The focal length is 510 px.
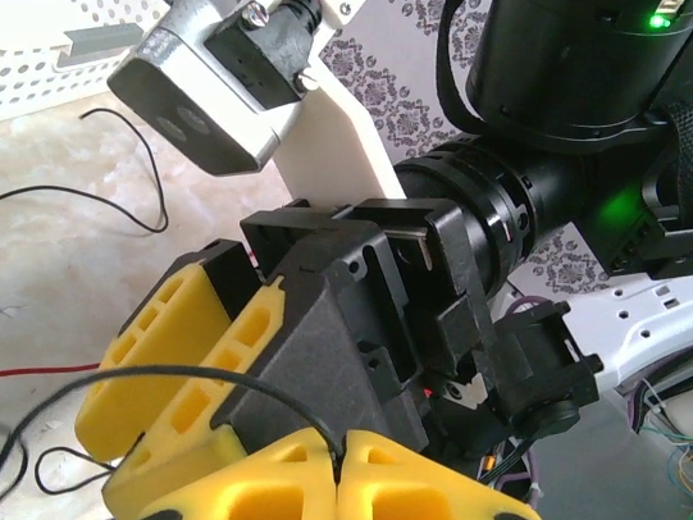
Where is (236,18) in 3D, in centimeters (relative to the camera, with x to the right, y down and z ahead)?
(-2.5, -5.4, 11.3)

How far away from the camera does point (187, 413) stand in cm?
11.1

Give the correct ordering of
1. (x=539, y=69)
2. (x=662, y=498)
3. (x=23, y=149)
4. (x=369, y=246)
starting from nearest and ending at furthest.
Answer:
(x=369, y=246) → (x=539, y=69) → (x=23, y=149) → (x=662, y=498)

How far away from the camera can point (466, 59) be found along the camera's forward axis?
24.41 inches

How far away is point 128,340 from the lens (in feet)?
0.511

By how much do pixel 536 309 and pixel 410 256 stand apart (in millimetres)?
288

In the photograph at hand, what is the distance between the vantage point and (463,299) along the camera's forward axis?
12.7 cm

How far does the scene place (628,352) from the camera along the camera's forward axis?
343mm

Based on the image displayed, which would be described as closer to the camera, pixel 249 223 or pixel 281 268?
pixel 281 268

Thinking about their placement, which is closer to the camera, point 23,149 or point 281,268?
point 281,268

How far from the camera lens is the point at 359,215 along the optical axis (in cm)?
14.2

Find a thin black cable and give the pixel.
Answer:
(156, 370)

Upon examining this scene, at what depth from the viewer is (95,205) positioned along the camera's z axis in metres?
0.390

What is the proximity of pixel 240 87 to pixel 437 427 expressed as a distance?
376mm

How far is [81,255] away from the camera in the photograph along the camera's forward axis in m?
0.356

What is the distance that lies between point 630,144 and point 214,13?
152 millimetres

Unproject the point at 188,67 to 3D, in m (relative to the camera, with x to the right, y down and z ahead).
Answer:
(-0.036, -0.044, 0.116)

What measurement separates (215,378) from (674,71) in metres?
0.161
